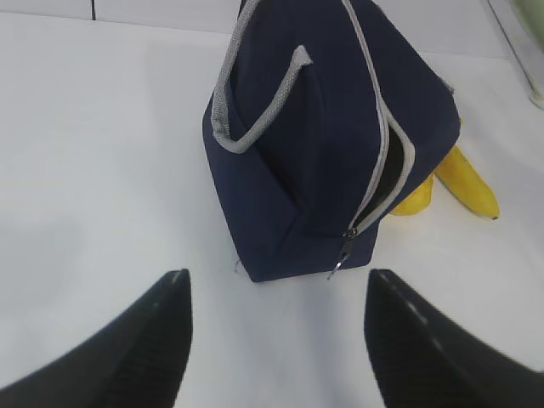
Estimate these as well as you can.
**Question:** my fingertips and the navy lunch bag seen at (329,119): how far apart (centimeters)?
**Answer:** approx 18.1 centimeters

